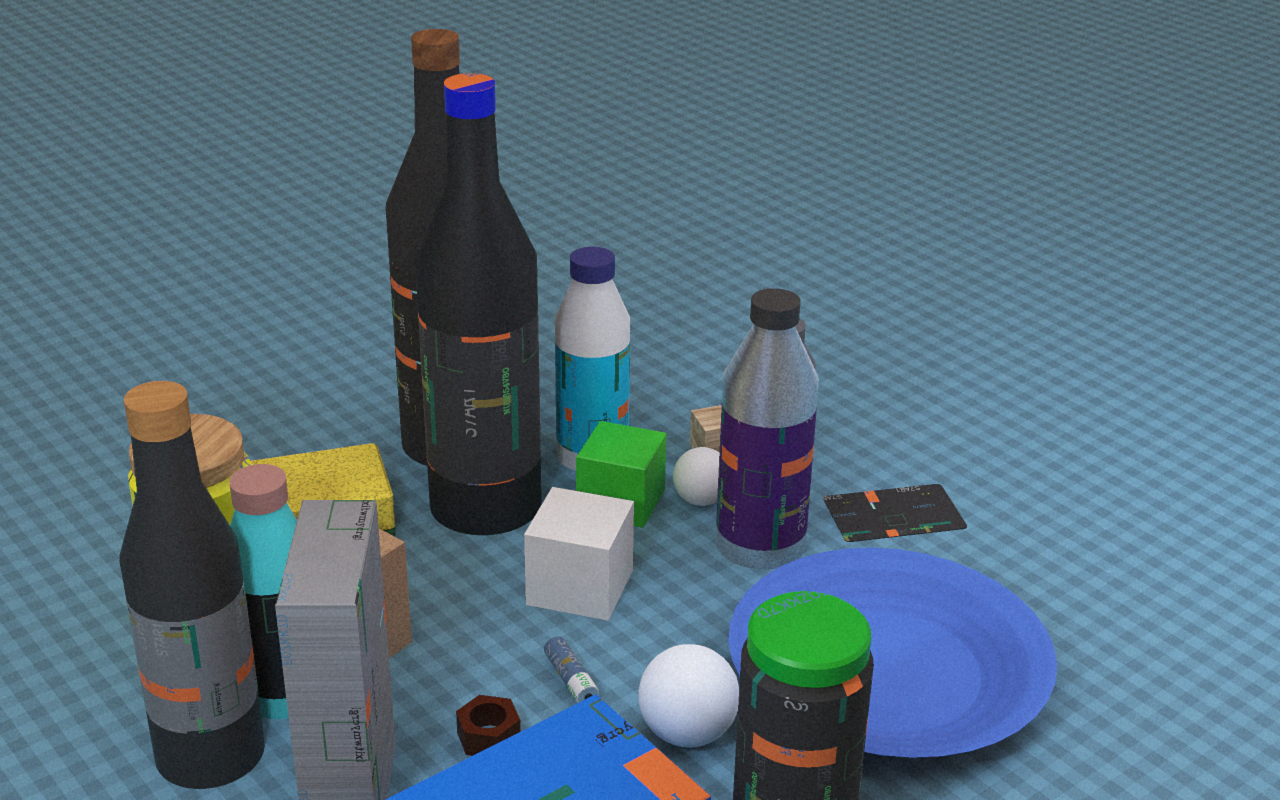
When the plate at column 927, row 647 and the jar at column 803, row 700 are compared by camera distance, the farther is the plate.
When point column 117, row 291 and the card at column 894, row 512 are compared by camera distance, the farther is point column 117, row 291.
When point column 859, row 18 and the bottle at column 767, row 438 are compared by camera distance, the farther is point column 859, row 18.
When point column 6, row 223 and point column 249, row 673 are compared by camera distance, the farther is point column 6, row 223.
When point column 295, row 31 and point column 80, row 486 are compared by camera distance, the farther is point column 295, row 31.
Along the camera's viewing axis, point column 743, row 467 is 107 cm out.
